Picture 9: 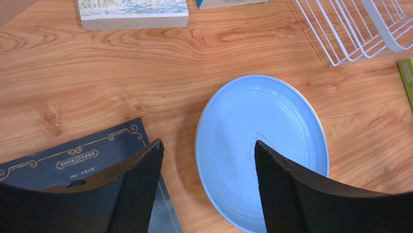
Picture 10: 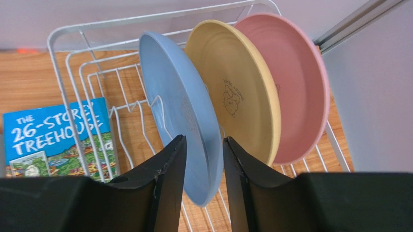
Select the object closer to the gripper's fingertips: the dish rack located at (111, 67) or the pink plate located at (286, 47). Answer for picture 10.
the pink plate
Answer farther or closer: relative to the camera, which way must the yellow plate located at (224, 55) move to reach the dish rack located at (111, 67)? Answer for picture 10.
farther
